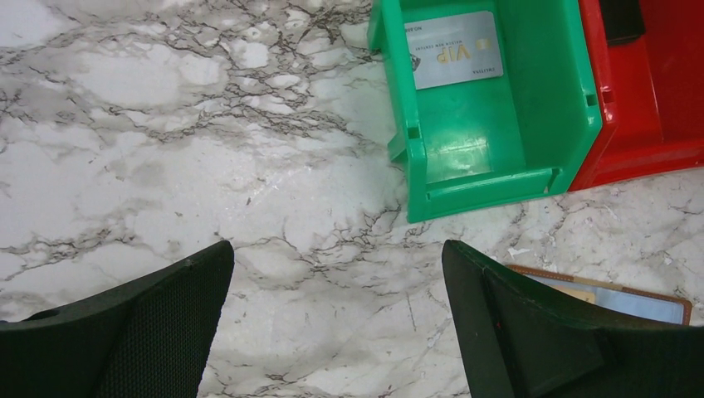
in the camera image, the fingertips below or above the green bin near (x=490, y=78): Below.
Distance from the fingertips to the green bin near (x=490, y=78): 21.9cm.
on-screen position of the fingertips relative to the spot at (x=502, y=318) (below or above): Above.
